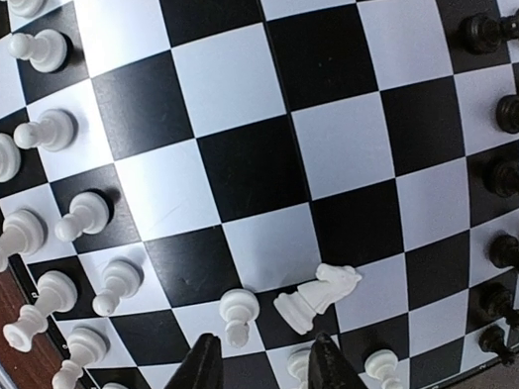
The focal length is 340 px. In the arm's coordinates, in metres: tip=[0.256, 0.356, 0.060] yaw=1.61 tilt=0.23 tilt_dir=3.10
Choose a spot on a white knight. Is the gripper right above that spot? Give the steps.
White knight: at (319, 296)
Spot straight below the gripper: (263, 293)
Gap right in the picture ≈ 0.020 m
Gap up in the picture ≈ 0.004 m
Picture right, in the arm's axes = (cos(yaw), sin(yaw)) = (cos(1.61), sin(1.61)) = (-0.039, 0.999)
Picture up, in the arm's axes = (-sin(yaw), cos(yaw)) = (-0.999, -0.039)
Move = gap right × picture right + gap up × picture up = 0.020 × (-0.039, 0.999) + 0.004 × (-0.999, -0.039) = (-0.005, 0.020) m
Goal = tip + move = (0.256, 0.356) + (-0.005, 0.020) = (0.251, 0.376) m
Length of the move = √((-0.005)² + 0.020²) = 0.021 m
Lined up (within 0.02 m)? 0.021 ≥ 0.02, so no
